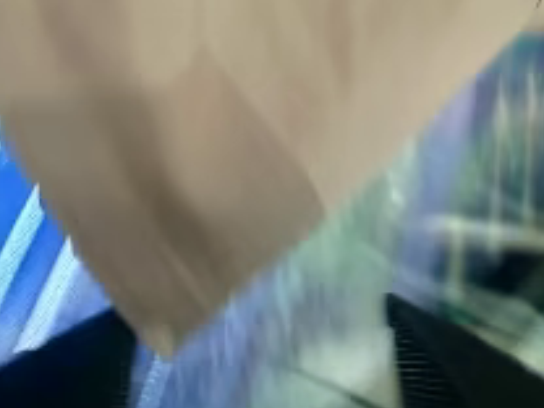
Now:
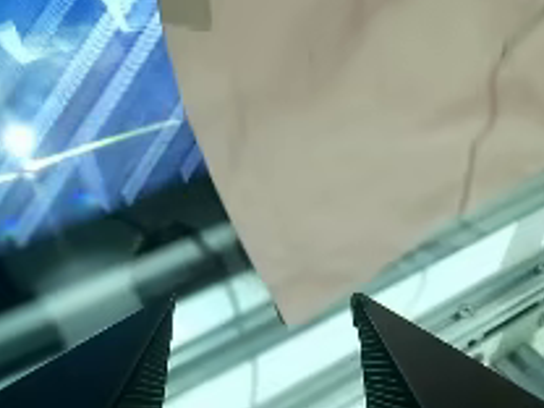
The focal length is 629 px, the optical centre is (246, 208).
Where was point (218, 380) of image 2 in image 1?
out of view
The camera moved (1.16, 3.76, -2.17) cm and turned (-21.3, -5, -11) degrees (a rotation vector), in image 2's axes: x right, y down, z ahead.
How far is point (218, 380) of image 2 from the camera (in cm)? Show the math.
Same point in image 1: out of view, so can't triangulate
Depth by eye ≈ 32.5 cm
